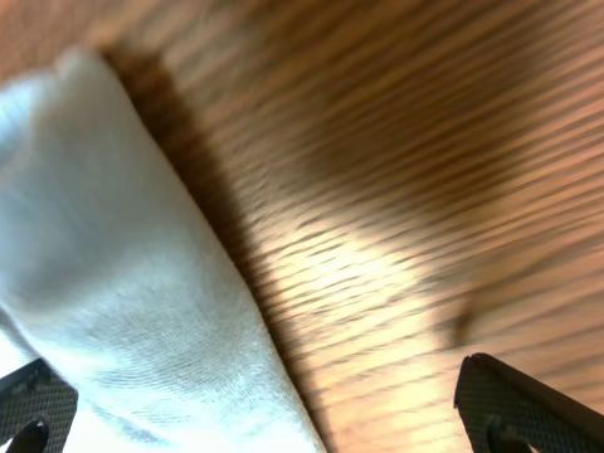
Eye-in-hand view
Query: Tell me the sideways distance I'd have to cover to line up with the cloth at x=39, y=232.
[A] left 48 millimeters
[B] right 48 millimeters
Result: [A]
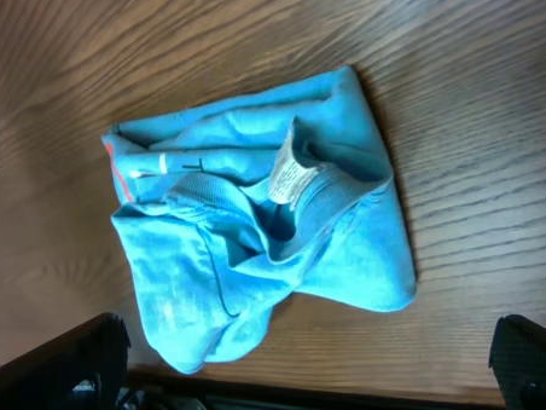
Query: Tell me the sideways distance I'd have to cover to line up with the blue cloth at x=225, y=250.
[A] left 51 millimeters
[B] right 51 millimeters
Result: [A]
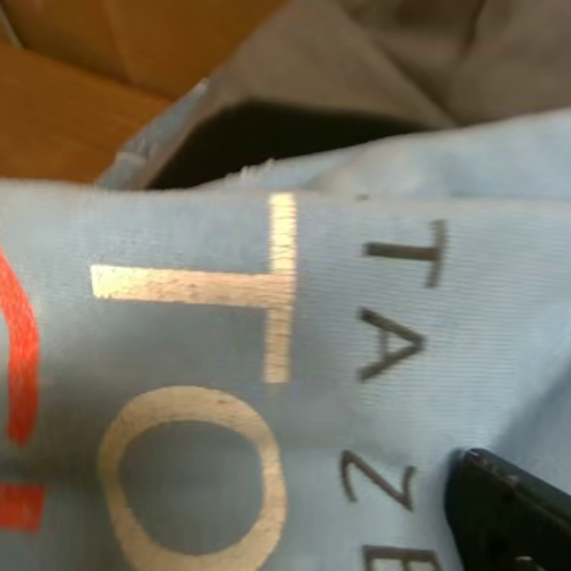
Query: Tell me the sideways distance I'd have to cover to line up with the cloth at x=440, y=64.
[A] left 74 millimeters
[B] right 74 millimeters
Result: [B]
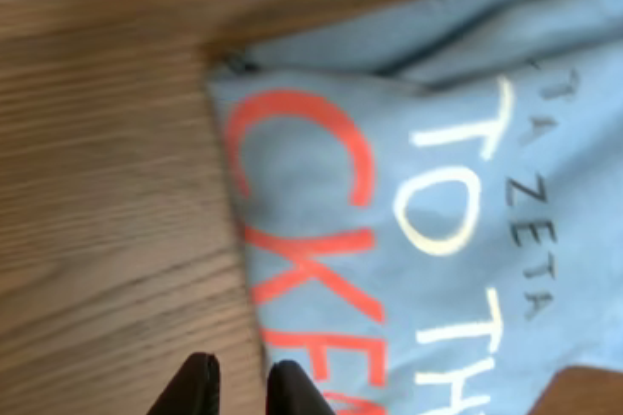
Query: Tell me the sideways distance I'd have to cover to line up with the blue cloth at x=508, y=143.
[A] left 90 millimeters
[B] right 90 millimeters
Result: [B]
